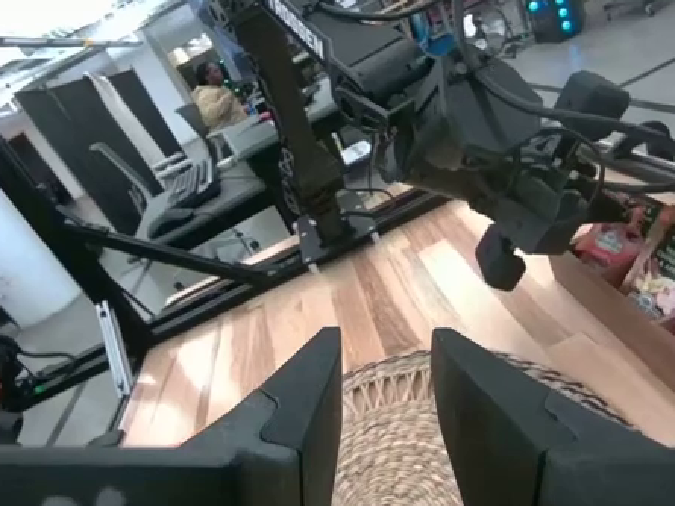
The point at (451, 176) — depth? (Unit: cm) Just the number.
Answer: 38.7
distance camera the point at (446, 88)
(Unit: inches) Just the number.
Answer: 12.4
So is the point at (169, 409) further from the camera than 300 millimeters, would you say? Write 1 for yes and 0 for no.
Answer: 1
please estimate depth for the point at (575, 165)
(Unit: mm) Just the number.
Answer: 383
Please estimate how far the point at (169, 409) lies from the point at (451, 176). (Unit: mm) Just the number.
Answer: 467
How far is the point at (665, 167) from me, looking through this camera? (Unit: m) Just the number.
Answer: 0.549
